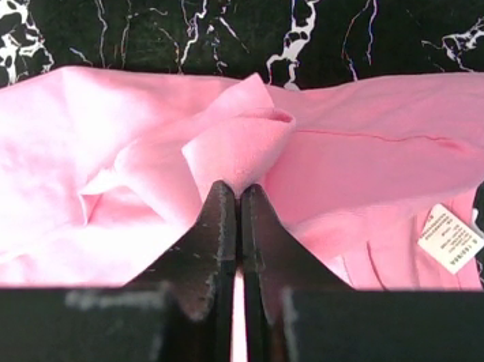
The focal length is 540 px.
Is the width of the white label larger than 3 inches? no
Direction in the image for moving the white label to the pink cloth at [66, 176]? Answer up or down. up
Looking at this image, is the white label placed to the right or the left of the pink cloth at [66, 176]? right
